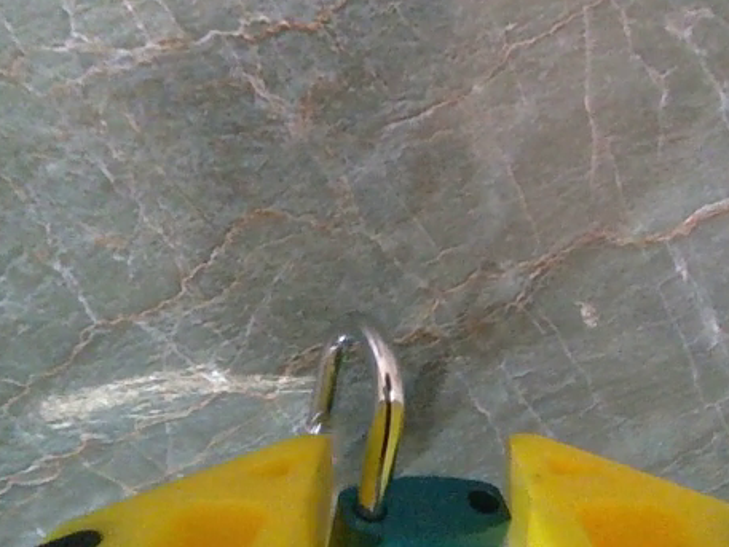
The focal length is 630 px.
Q: Where along the depth axis is the padlock at pixel (413, 541), counting from the camera in cm? Round it.
A: 9 cm
